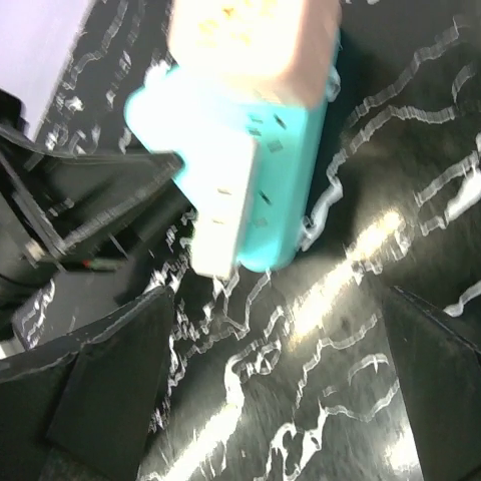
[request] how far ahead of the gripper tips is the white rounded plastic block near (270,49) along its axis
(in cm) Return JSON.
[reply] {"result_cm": 7.2}
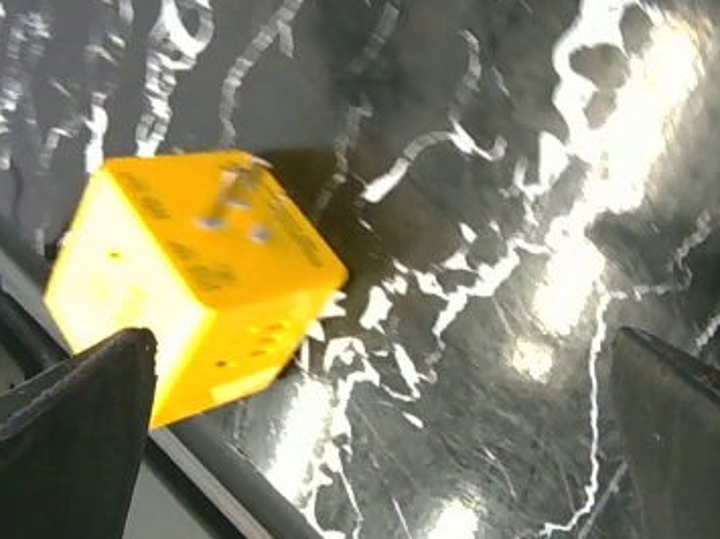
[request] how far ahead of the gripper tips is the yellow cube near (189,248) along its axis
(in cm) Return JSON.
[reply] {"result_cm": 5.9}
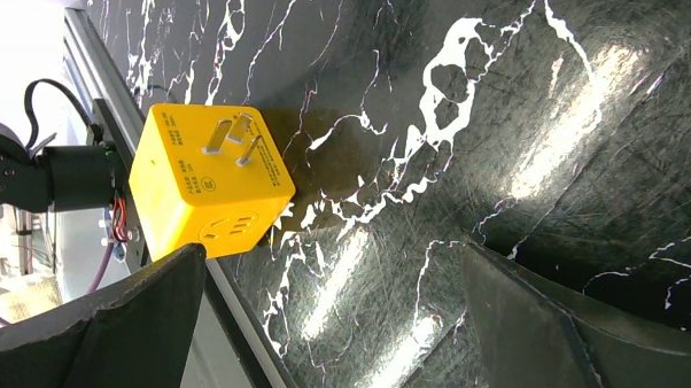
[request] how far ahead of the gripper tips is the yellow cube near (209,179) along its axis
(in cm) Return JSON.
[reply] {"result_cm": 5.5}
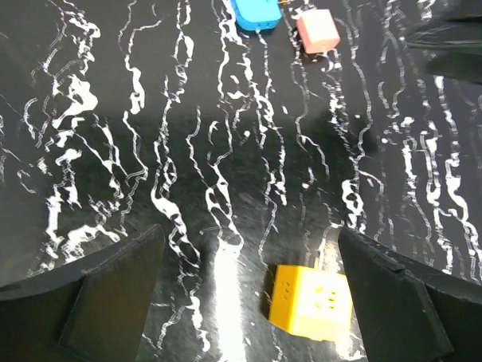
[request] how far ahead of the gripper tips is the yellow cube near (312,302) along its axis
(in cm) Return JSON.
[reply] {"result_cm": 2.4}
